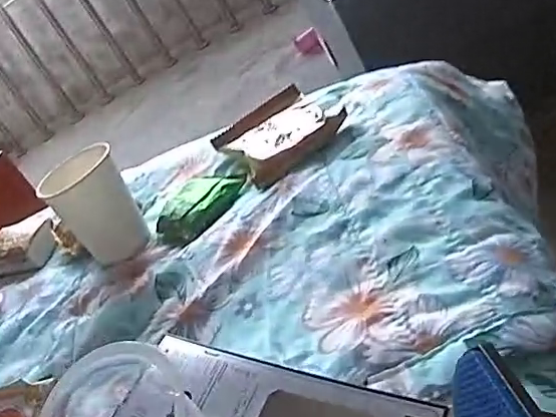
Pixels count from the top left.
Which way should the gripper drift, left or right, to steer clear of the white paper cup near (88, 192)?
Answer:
right
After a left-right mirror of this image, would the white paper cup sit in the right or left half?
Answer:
right
